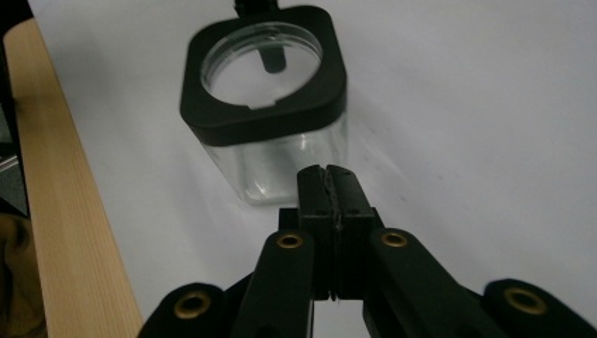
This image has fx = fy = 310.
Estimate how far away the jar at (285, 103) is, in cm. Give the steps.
True span ≈ 7.1 cm
Endpoints: (180, 103), (347, 103)
Span in pixels = 347 - 180 = 167 px
Depth = focal length · true span / span in pixels = 310 · 7.1 / 167 = 13.2 cm
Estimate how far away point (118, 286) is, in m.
0.192
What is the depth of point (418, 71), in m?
0.234
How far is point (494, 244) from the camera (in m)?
0.164
